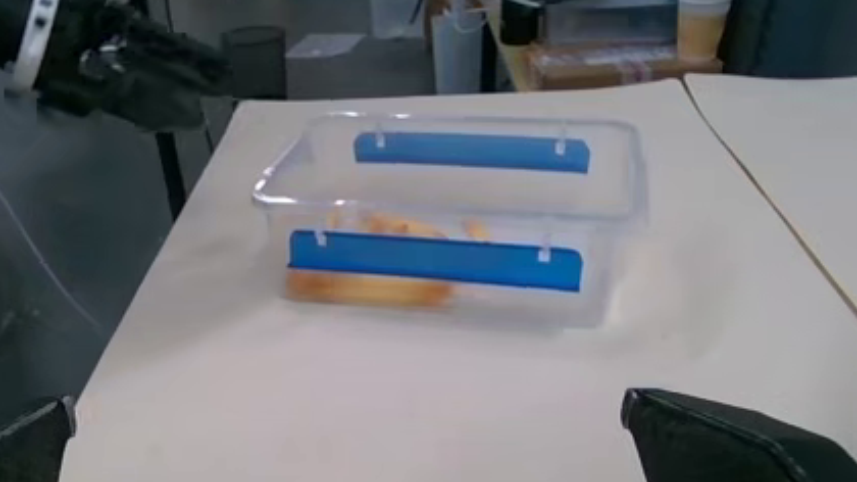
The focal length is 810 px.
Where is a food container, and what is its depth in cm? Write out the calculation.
Pixel: (405, 211)
Opposite edges: (261, 209), (640, 226)
Size in the image = √((640 − 261)² + (226 − 209)²) = 379 px
Physical size ≈ 19.1 cm
Depth = focal length × physical size / size in the image = 810 × 19.1 / 379 = 40.8 cm
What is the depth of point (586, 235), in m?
0.373
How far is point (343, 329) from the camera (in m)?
0.433
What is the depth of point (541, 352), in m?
0.402
